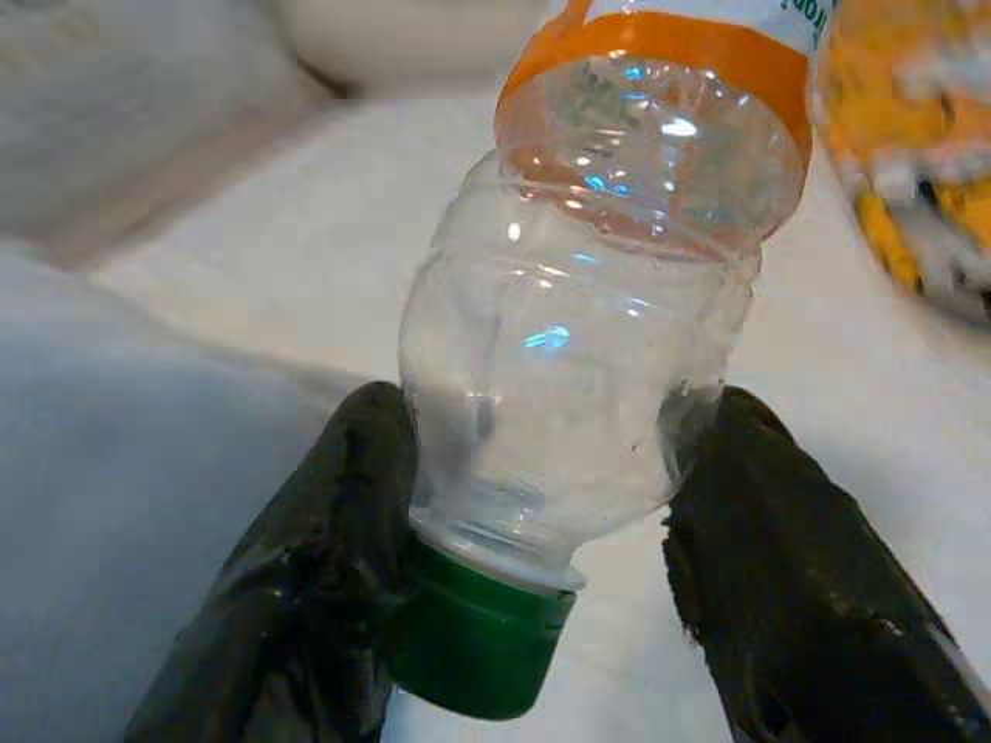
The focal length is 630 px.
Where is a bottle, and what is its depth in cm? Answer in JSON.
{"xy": [579, 297], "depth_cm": 8.3}
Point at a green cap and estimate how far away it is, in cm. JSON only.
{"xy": [473, 641], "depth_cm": 8.4}
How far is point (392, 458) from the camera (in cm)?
8.3
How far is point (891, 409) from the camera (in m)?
0.270
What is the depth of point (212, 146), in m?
0.887
